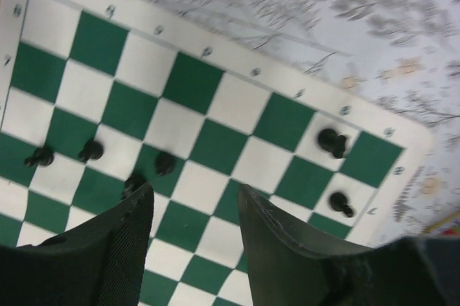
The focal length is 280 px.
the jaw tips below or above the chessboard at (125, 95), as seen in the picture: below
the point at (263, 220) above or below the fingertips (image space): below
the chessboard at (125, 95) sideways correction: left 54 mm
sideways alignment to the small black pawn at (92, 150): left 80 mm
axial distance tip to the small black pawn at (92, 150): 58 mm
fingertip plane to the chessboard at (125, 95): 87 mm
